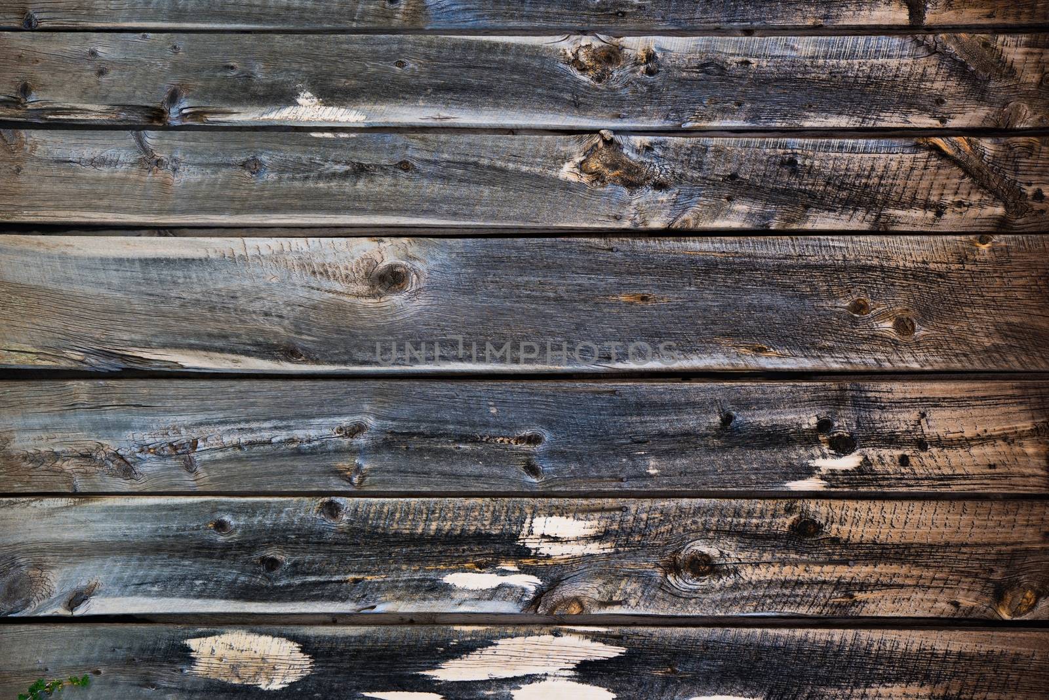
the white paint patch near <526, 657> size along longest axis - 24 centimetres.
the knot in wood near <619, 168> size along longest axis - 11 centimetres.
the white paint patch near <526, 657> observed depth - 88 centimetres.
